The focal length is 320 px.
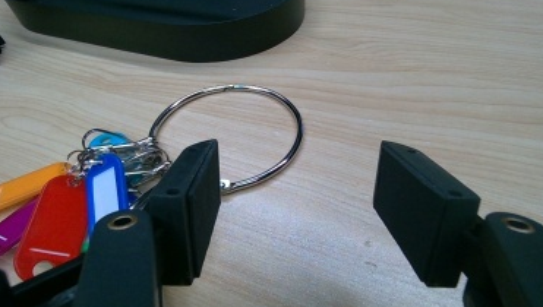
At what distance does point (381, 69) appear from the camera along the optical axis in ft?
0.72

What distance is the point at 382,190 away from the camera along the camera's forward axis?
0.317 feet

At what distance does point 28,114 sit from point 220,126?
131 mm

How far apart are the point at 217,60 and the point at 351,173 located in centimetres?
13.4

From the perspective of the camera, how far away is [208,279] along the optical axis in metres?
0.13

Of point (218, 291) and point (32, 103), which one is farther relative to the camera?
point (32, 103)

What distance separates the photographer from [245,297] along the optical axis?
0.12m

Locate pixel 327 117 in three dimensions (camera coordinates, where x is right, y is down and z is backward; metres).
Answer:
(0.033, -0.021, -0.190)

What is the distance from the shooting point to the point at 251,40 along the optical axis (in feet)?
0.75

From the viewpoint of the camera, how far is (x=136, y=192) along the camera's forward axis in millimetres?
147

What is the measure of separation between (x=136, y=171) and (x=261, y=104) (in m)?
0.09

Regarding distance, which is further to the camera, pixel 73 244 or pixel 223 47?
pixel 223 47

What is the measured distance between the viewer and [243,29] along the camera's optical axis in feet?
0.73

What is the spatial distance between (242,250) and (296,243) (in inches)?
0.93

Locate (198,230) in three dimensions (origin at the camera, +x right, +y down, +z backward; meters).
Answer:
(-0.018, 0.019, -0.077)

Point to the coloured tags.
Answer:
(57, 212)

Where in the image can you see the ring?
(255, 135)

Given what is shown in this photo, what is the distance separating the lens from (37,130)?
19.7cm

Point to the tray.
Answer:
[160, 22]

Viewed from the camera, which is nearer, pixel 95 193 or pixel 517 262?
pixel 517 262
